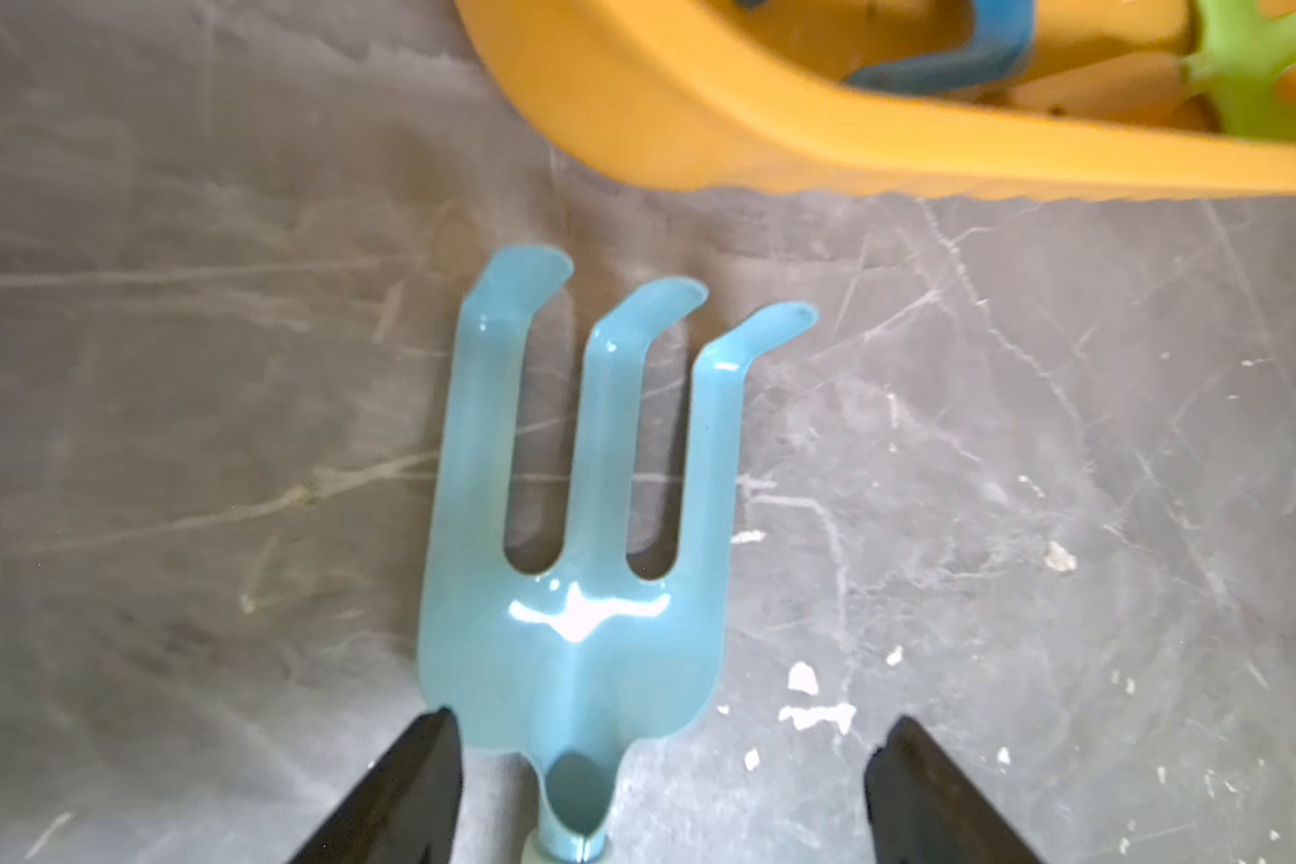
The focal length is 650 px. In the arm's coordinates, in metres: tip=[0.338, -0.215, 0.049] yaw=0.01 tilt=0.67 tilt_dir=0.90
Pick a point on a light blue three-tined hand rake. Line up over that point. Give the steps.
Light blue three-tined hand rake: pixel (568, 659)
Where the gripper would land: (566, 656)
Offset right in the image ≈ 0.001 m
Offset up in the image ≈ -0.001 m
Image right, in the arm's axes = (cos(yaw), sin(yaw)) = (cos(0.01), sin(0.01)) = (1.000, 0.010)
Image up, in the arm's axes = (-sin(yaw), cos(yaw)) = (-0.010, 1.000)
Move = offset right × image right + offset up × image up = 0.001 × (1.000, 0.010) + (-0.001) × (-0.010, 1.000) = (0.001, -0.001) m
Goal = tip + move = (0.338, -0.215) + (0.001, -0.001) = (0.339, -0.216) m
Distance to move = √(0.001² + (-0.001)²) = 0.001 m
Lined up to begin with (within 0.02 m)? 0.001 < 0.02, so yes
